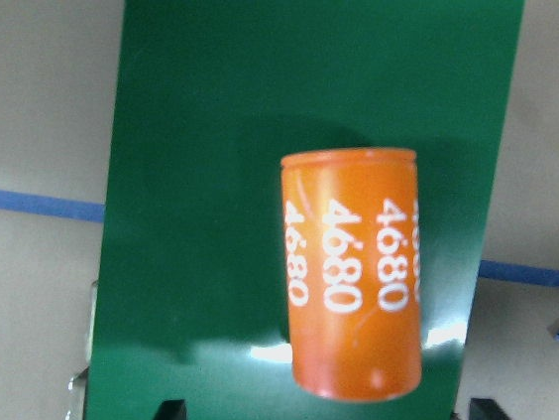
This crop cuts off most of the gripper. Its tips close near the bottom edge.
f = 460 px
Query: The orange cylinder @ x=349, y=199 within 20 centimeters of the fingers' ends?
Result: Yes.
